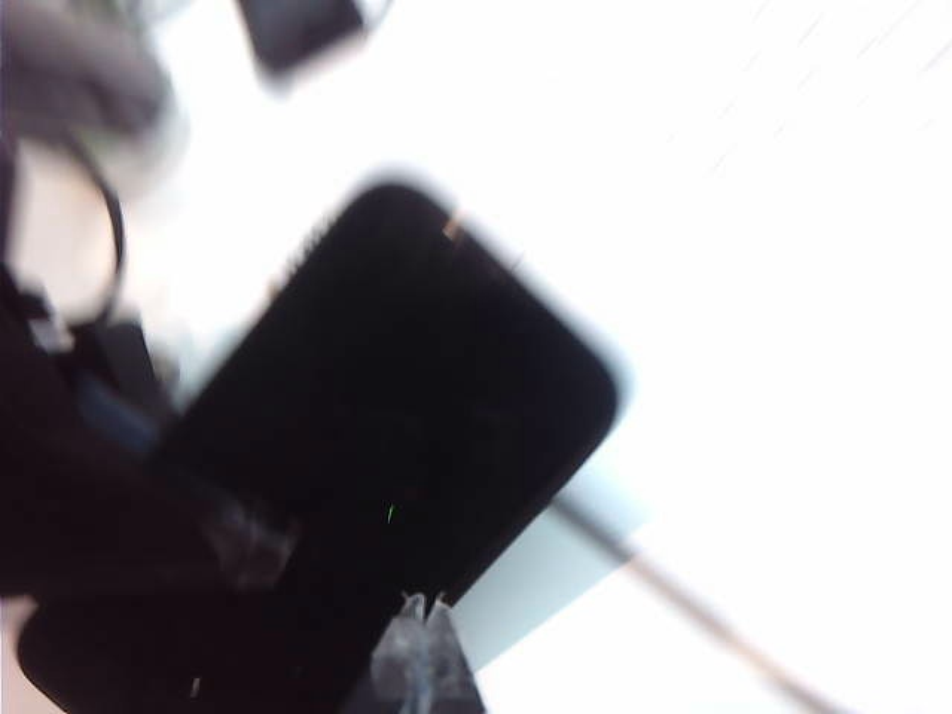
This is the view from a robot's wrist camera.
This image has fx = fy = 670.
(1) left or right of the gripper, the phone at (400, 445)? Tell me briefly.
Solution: Left, as far as I can tell.
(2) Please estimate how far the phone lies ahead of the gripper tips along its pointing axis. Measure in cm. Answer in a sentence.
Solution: The phone is 10.6 centimeters ahead.
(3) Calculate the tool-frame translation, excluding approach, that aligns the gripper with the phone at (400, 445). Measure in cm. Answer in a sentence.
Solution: Move 2.0 centimeters to the left and 5.6 centimeters down.
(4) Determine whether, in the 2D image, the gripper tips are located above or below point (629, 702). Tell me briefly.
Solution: In the 2D image, the gripper tips are above point (629, 702).
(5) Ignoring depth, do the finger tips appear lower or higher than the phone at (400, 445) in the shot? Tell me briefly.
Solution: The finger tips are lower in the shot.
